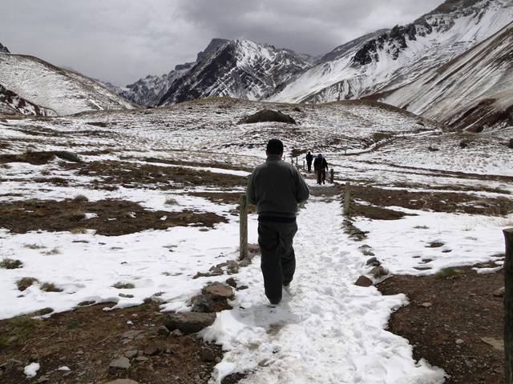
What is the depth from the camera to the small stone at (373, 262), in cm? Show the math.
Edge pixels: (366, 261), (381, 263)
Actual size parallel to the image plane ≈ 33.5 cm
Size in pixels = sqrt((381 - 366)^2 + (263 - 261)^2) = 15 px
Focal length ≈ 330 px
Depth = focal length * actual size / size in pixels = 330 * 33.5 / 15 = 737.0 cm
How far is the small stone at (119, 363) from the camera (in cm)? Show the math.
Edge pixels: (109, 365), (130, 365)
Actual size parallel to the image plane ≈ 24.1 cm
Size in pixels = 130 - 109 = 21 px
Depth = focal length * actual size / size in pixels = 330 * 24.1 / 21 = 378.7 cm
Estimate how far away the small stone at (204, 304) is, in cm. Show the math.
Edge pixels: (190, 303), (214, 303)
Actual size parallel to the image plane ≈ 36.8 cm
Size in pixels = 214 - 190 = 24 px
Depth = focal length * actual size / size in pixels = 330 * 36.8 / 24 = 506.0 cm
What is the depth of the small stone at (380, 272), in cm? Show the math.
Edge pixels: (372, 276), (388, 270)
Actual size parallel to the image plane ≈ 33.6 cm
Size in pixels = sqrt((388 - 372)^2 + (276 - 270)^2) = 17 px
Depth = focal length * actual size / size in pixels = 330 * 33.6 / 17 = 652.2 cm
